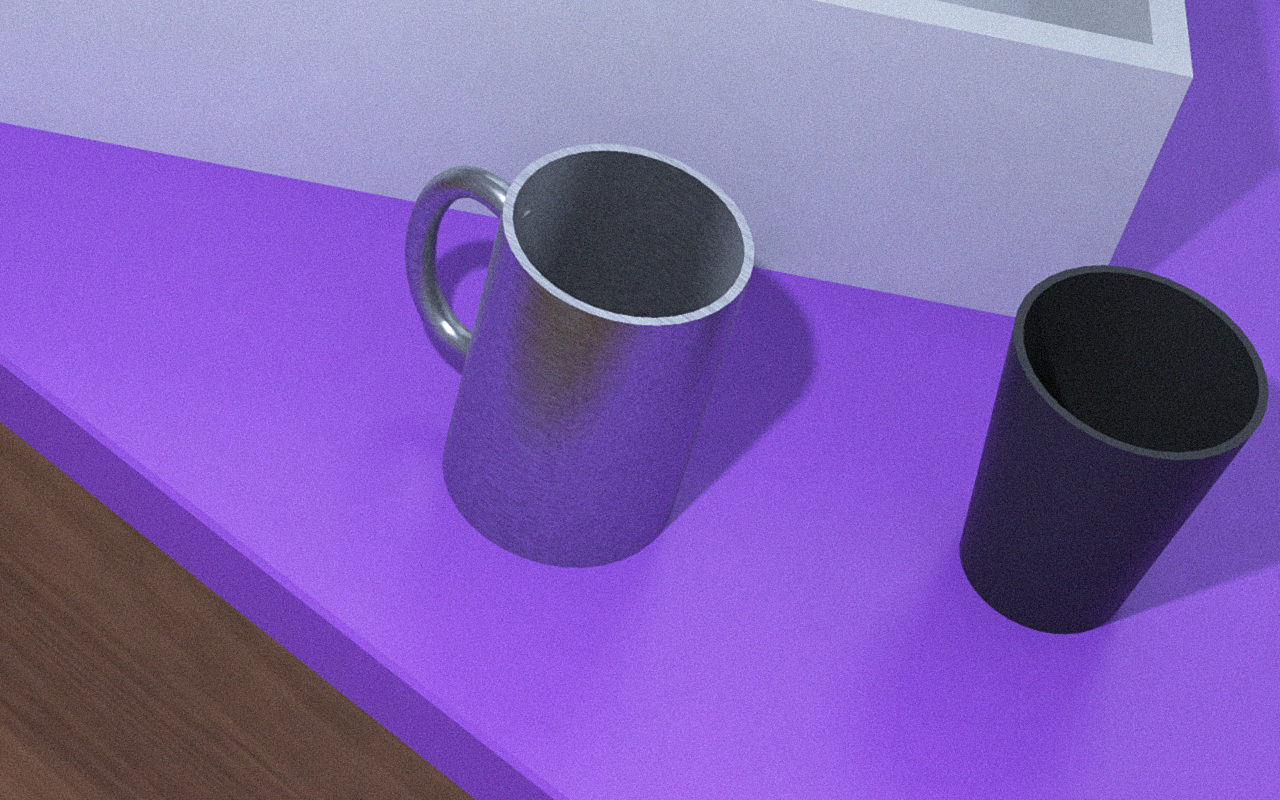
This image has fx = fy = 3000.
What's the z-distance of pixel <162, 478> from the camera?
0.932 meters.
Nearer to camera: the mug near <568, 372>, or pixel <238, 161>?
The mug near <568, 372>.
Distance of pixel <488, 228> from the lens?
1.039 meters.
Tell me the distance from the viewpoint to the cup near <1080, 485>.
0.905 meters.
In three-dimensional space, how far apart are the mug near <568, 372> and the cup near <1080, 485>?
0.159 meters.
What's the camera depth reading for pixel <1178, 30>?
0.997 meters.
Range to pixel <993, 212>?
1.029 meters.
